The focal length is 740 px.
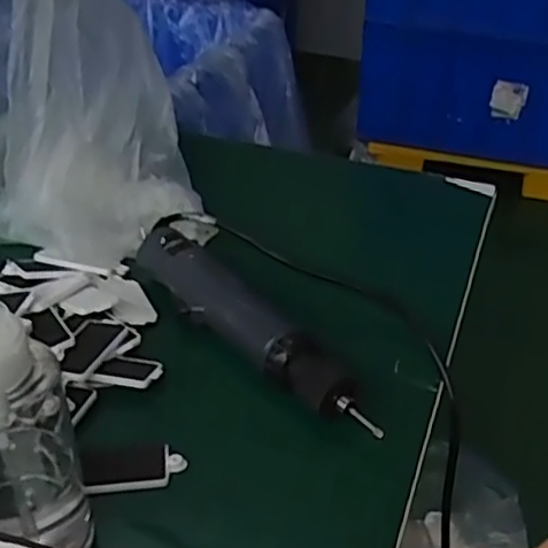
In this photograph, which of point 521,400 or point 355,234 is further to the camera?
point 521,400

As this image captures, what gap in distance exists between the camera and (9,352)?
0.320 metres

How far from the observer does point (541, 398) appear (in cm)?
152.1

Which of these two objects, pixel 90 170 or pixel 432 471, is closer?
pixel 90 170

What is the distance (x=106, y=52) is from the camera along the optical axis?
1.995 ft

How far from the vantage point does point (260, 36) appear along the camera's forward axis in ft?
3.887

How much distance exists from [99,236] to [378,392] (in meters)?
0.275

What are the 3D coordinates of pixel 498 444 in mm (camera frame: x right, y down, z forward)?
(489, 369, 1553)

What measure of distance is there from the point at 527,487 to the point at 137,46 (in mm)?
1329

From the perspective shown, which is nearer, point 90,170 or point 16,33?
point 16,33

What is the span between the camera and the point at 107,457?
425 millimetres

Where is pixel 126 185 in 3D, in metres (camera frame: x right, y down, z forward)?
(-0.122, -0.073, 0.648)

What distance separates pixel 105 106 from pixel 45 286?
5.81 inches

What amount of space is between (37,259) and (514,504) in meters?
0.625

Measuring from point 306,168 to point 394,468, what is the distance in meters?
0.480

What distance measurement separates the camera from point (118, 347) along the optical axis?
0.505 meters

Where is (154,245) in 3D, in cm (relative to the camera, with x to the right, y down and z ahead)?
(-9.1, -2.1, 58.6)

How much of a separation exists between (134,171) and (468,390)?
106.6 centimetres

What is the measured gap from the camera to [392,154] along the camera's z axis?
2.258 m

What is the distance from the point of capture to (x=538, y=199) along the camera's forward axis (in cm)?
224.9

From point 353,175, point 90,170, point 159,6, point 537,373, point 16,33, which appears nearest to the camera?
point 16,33

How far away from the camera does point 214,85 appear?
3.385 ft

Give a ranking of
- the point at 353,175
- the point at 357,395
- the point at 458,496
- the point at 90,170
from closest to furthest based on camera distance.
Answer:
1. the point at 357,395
2. the point at 90,170
3. the point at 353,175
4. the point at 458,496
